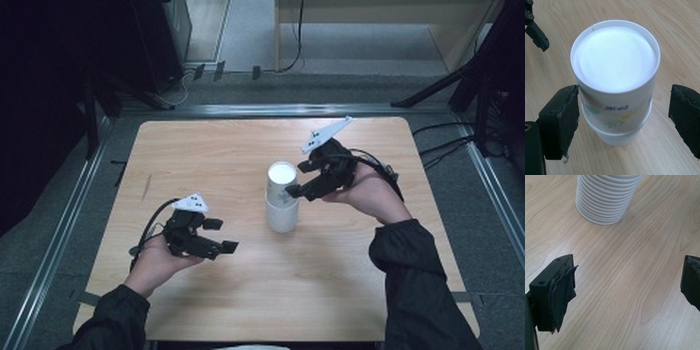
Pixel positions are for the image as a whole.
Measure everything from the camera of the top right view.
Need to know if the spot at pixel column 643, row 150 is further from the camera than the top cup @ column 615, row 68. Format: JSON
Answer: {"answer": true}
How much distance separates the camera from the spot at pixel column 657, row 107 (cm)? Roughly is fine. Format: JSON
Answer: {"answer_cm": 27}
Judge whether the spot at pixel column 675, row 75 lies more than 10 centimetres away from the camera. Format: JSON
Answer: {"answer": true}
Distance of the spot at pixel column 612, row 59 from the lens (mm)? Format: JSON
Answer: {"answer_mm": 115}
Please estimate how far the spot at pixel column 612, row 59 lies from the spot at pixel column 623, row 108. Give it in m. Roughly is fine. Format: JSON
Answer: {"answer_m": 0.04}
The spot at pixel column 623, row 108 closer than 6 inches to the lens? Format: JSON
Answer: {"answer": true}
